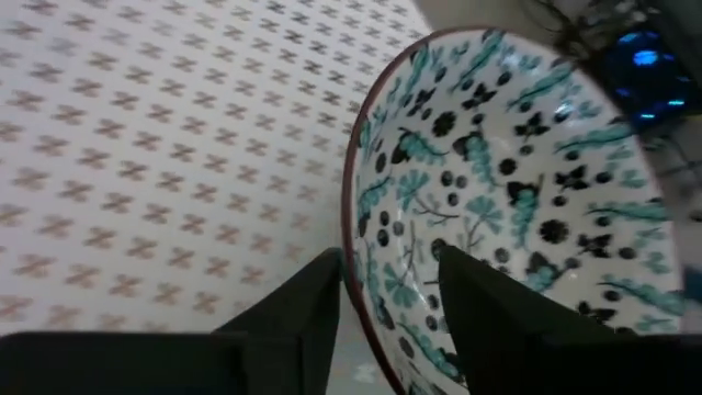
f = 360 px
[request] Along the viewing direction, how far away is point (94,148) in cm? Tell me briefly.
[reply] 10.5 cm from the camera.
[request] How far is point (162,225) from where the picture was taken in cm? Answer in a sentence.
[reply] That's 10.4 cm.
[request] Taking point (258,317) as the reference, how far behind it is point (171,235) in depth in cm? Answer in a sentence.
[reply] Point (171,235) is 4.1 cm farther back.
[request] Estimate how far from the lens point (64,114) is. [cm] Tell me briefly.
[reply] 10.4 cm from the camera.
